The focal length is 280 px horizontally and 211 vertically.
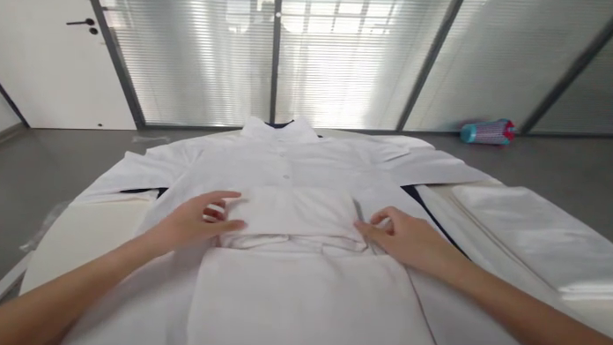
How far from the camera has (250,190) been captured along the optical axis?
0.446 meters

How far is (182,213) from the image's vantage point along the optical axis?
0.325 meters

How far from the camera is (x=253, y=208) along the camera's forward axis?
403mm

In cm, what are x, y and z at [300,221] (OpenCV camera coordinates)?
(-0.9, 9.2, 40.2)

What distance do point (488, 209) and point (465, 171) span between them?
0.175 metres

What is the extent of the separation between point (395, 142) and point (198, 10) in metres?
3.909

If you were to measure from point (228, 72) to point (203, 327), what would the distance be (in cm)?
511.8

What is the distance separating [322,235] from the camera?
1.295 ft

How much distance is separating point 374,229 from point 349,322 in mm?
145

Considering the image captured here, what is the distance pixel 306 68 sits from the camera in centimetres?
430.5

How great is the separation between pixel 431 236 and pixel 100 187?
534mm

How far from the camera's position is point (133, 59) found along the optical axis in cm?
267.5

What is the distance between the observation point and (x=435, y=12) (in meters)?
3.367

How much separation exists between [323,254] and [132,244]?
0.235 metres

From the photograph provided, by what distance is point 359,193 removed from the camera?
52.8cm

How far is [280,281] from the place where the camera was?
0.318 m

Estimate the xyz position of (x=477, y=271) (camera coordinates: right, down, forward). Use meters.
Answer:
(0.169, 0.131, 0.309)

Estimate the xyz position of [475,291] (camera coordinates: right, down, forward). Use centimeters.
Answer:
(16.5, 15.6, 30.6)
